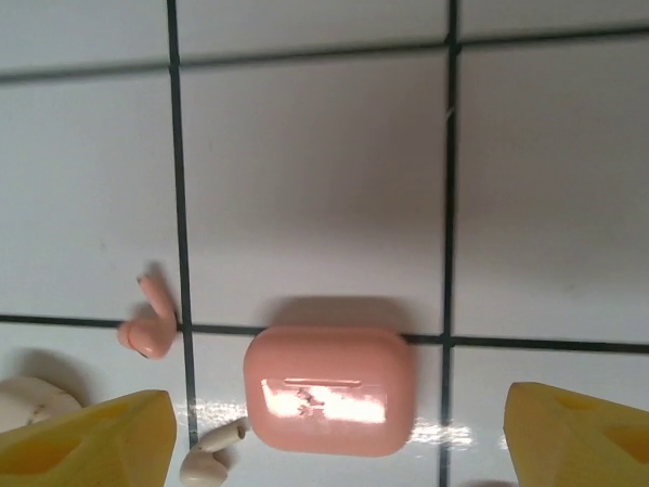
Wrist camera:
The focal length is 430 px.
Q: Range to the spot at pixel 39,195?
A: ~17.7 cm
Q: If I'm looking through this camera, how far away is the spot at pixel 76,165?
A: ~17.2 cm
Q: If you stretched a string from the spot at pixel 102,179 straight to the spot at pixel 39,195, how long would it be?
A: ~3.1 cm
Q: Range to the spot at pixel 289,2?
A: ~14.9 cm
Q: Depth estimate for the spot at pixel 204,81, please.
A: ~15.8 cm
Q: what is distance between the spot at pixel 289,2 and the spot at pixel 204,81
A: ~4.1 cm
